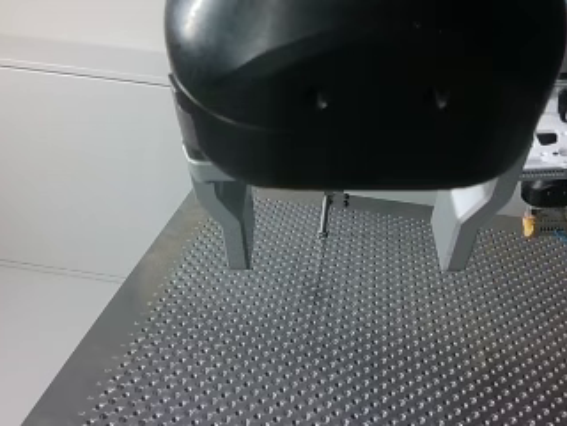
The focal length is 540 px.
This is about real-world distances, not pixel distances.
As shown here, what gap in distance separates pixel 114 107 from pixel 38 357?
0.727 metres

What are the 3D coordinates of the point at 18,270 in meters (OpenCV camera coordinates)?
(-0.895, 0.196, 1.867)

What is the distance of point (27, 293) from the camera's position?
1.765 meters

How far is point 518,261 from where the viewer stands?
0.850 meters

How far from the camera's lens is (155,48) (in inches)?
63.64

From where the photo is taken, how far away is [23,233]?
5.811ft

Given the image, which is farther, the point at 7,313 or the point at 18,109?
the point at 7,313

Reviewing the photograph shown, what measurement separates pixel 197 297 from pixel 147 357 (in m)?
0.121

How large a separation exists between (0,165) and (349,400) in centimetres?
144.9

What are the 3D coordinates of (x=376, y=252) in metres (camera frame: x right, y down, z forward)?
(0.147, 0.063, 0.845)

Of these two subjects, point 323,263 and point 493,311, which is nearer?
point 493,311

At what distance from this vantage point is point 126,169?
1590 mm

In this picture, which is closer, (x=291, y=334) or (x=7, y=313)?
(x=291, y=334)

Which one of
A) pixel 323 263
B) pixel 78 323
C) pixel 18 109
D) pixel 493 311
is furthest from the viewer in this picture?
pixel 78 323

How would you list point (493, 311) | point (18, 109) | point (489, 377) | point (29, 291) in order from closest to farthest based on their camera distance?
point (489, 377) → point (493, 311) → point (18, 109) → point (29, 291)

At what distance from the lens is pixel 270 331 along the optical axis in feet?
2.194

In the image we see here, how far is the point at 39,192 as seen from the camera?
1679mm

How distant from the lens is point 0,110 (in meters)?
1.554

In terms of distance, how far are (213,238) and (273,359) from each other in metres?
0.277

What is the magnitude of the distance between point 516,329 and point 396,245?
0.766 feet

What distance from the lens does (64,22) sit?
63.62 inches

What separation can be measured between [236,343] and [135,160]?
1042mm

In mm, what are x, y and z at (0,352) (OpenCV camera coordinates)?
(-792, 391, 1542)
